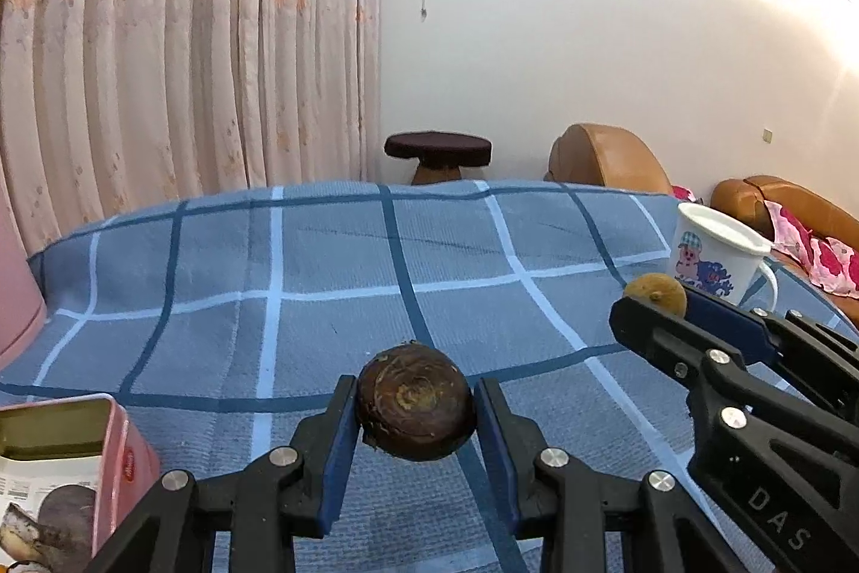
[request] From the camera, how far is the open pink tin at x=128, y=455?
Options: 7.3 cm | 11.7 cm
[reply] 11.7 cm
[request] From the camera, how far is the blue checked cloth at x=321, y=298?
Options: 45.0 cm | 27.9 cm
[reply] 27.9 cm
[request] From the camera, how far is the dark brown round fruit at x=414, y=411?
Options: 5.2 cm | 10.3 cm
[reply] 10.3 cm
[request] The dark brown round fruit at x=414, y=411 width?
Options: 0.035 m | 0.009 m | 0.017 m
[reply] 0.035 m
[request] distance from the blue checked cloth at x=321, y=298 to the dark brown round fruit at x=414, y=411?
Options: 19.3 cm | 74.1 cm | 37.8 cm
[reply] 19.3 cm
